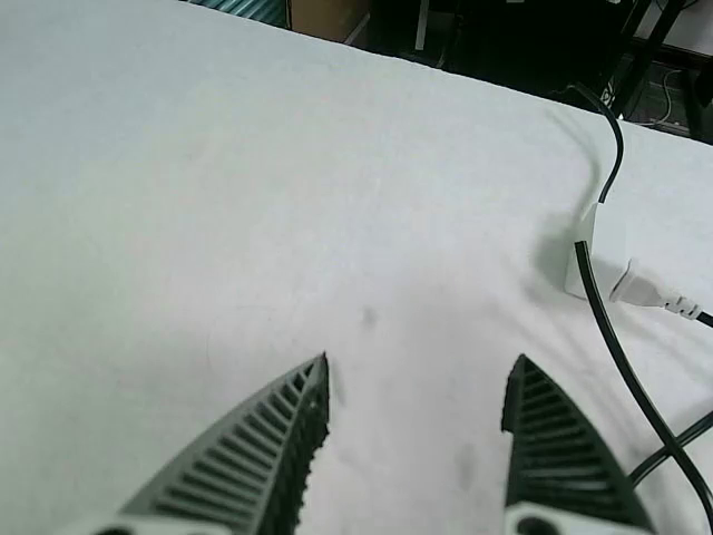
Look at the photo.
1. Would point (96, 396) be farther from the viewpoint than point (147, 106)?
No.
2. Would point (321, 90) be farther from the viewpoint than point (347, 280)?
Yes.
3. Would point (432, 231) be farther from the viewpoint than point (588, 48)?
No.
